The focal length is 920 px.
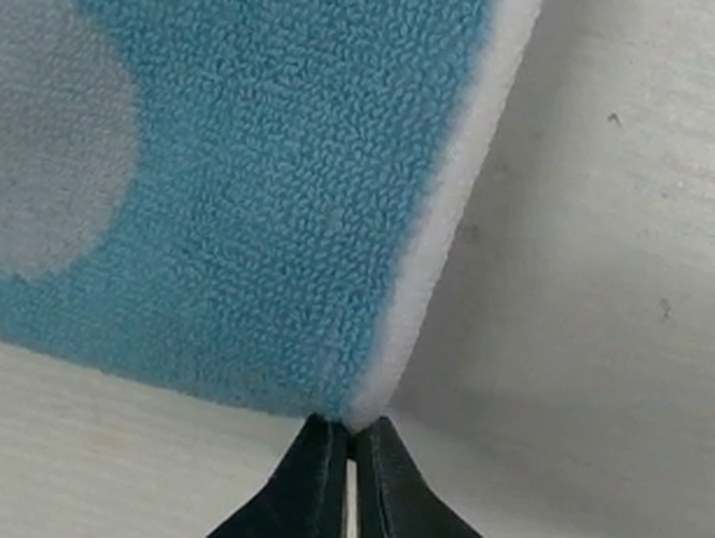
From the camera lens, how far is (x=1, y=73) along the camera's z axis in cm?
13.4

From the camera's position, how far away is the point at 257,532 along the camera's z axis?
0.305 ft

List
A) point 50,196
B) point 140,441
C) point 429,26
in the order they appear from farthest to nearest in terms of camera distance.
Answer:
1. point 140,441
2. point 50,196
3. point 429,26

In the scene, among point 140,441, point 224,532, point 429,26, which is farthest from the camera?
point 140,441

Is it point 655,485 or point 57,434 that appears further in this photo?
point 57,434

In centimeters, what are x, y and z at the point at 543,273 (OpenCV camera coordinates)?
(2.9, 0.1, 14.6)

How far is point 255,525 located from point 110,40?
0.234 feet

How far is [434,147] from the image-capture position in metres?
0.125

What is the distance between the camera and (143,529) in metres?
0.184

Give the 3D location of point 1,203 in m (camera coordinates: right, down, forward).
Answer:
(-0.055, -0.010, 0.142)

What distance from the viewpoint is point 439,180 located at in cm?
12.7

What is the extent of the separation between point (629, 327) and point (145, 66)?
8.4cm

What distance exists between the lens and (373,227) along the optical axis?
5.13 inches

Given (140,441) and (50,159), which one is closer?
(50,159)

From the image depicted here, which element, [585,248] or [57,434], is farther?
[57,434]

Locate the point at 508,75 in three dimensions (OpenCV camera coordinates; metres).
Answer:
(0.020, -0.025, 0.122)

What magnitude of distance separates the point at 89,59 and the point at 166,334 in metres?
0.043

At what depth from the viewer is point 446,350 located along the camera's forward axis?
0.507ft

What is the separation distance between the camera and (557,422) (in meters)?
0.156

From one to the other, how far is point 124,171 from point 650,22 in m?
0.077

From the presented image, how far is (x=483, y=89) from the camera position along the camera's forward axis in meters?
0.122

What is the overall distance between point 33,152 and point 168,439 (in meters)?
0.063
